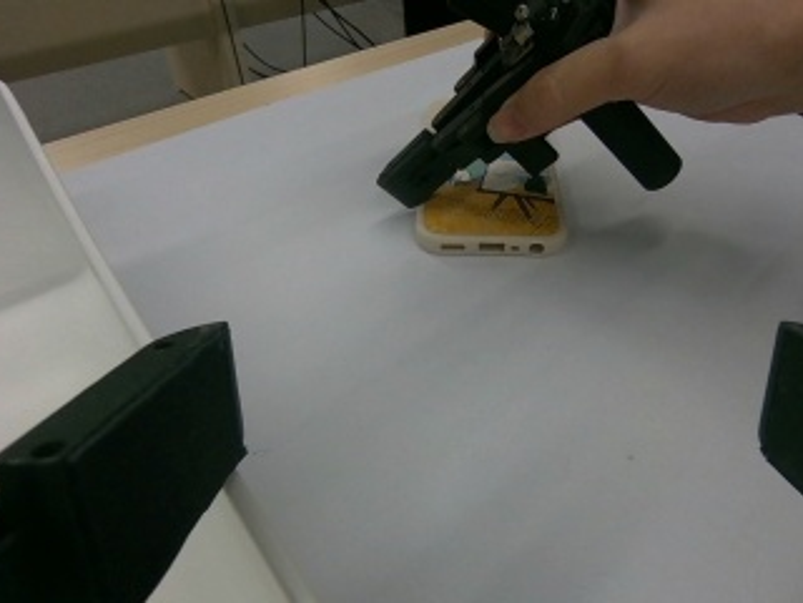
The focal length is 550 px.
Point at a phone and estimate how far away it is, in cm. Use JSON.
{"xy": [490, 214], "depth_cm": 29.4}
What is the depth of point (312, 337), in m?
0.24
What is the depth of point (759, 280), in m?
0.28
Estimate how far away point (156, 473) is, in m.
0.07
